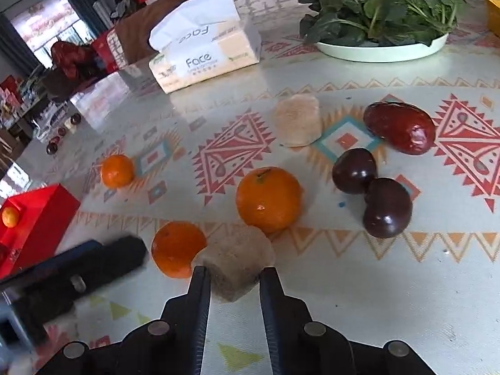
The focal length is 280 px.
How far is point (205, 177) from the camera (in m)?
0.216
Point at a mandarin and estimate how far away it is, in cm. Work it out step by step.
Location: (177, 248)
Edge pixels: (162, 273), (190, 222)
Size in the image = sqrt((190 - 162)**2 + (273 - 222)**2) = 58 px
Physical size ~ 3.2 cm
Depth = focal length * physical size / size in the image = 280 * 3.2 / 58 = 15.4 cm
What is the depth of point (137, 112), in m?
0.383
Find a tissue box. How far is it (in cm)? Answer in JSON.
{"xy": [204, 48], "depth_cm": 30.2}
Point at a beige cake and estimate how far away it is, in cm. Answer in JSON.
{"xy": [238, 262], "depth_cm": 11.8}
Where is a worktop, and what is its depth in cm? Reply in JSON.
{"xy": [462, 297], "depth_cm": 8.8}
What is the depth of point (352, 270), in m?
0.124
